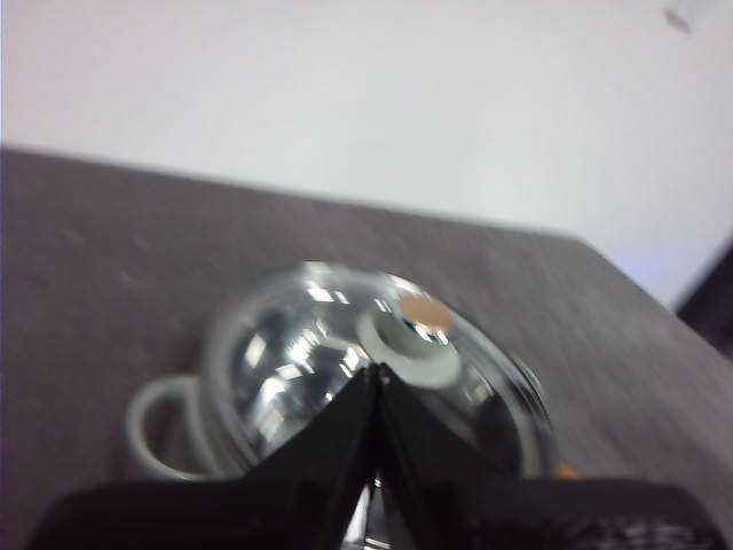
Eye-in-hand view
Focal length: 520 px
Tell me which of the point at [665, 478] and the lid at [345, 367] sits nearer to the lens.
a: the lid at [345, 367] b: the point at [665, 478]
a: the lid at [345, 367]
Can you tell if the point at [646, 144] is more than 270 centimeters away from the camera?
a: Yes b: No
b: No
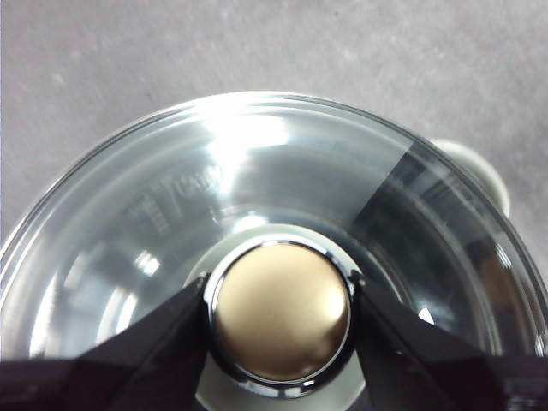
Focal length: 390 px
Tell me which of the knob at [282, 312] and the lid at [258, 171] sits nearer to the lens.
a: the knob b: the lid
a: the knob
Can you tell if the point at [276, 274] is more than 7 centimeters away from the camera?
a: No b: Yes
b: Yes
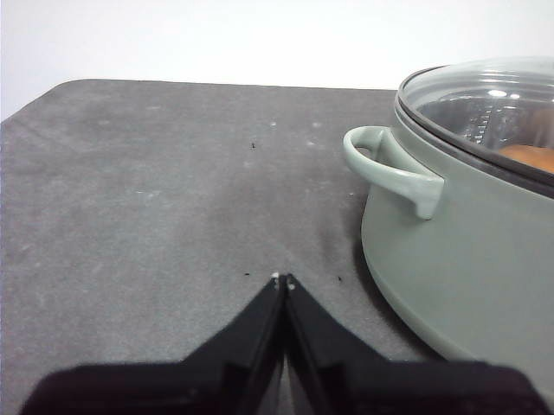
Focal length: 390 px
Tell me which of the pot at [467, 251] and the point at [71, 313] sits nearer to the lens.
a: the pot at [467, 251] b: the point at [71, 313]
a: the pot at [467, 251]
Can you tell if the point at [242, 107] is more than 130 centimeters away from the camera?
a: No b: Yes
a: No
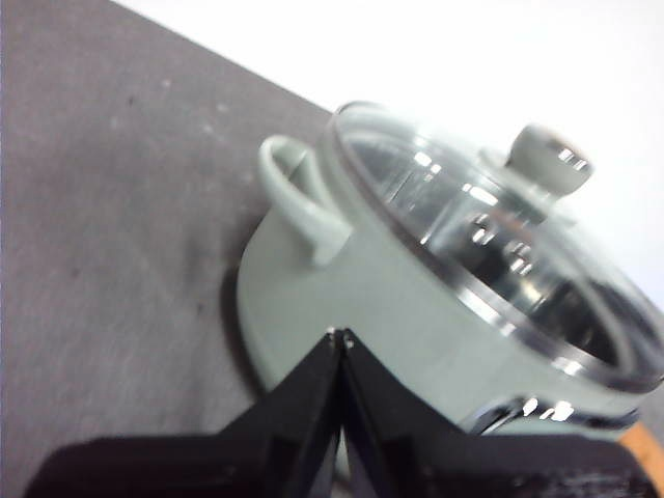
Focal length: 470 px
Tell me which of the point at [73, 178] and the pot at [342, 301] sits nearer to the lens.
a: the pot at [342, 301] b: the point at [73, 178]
a: the pot at [342, 301]
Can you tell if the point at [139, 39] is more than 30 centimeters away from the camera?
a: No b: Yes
b: Yes
